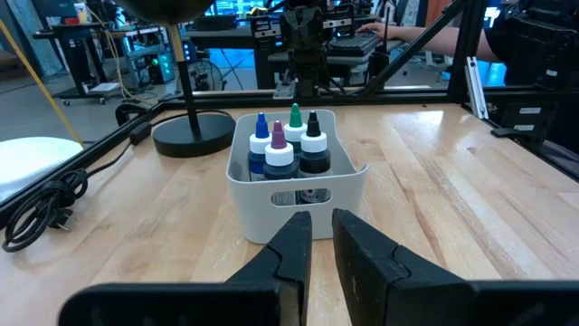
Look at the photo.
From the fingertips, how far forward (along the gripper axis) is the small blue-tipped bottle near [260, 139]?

Roughly 0.196 m ahead of the tips.

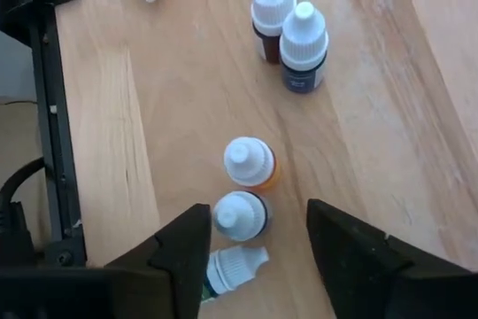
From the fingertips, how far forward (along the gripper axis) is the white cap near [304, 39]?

Roughly 0.008 m ahead of the tips.

